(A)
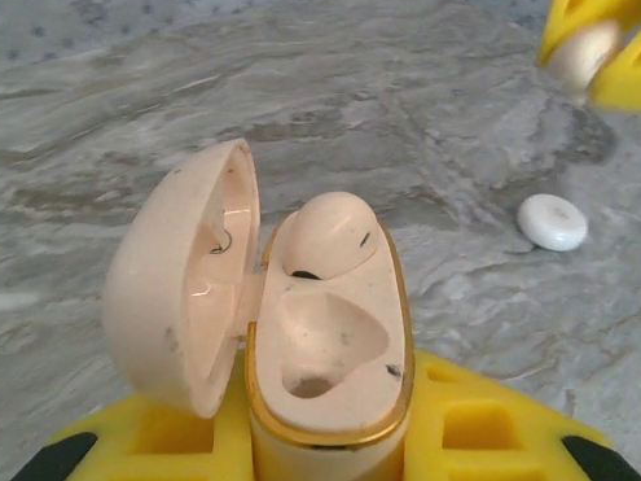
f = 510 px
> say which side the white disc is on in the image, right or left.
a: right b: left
a
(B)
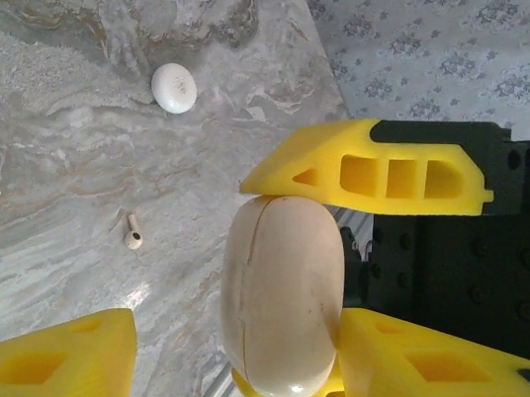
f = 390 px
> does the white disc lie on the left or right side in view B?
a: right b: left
b
